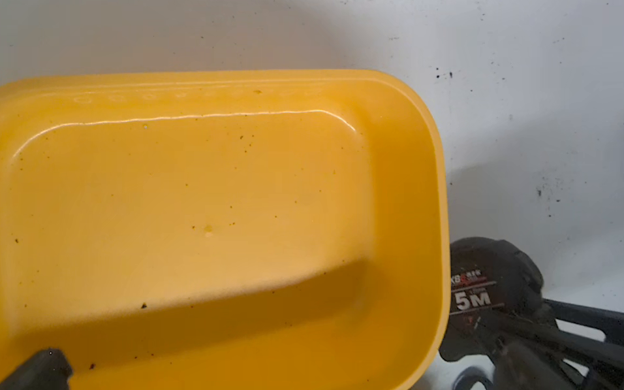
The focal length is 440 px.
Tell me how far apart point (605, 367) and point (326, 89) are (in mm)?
206

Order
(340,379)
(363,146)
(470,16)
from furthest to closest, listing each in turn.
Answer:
(470,16) > (363,146) > (340,379)

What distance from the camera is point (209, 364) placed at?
10.55 inches

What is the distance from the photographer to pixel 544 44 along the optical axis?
359mm

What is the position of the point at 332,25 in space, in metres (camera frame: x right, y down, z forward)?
(0.013, -0.108, 0.284)

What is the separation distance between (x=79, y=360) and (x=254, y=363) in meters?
0.096

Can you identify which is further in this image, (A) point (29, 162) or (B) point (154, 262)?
(B) point (154, 262)

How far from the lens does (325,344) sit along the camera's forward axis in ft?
0.947

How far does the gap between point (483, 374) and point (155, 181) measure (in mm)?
282

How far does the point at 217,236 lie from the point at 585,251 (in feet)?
1.036

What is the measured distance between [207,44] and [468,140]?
0.206 m

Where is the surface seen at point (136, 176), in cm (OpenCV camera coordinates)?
(-10.0, -1.1, 24.5)

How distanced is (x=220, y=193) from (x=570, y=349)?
0.216 meters

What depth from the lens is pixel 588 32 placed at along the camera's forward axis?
377mm

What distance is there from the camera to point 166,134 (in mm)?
248

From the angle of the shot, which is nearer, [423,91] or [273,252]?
[273,252]

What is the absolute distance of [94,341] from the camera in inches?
9.76

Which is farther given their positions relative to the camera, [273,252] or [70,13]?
[273,252]

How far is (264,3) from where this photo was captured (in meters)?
0.263

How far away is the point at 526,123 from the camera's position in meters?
0.360

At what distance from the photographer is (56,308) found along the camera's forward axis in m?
0.238

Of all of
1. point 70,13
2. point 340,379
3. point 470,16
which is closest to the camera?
point 70,13

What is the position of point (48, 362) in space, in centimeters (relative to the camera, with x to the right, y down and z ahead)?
(-5.2, 3.0, 9.0)
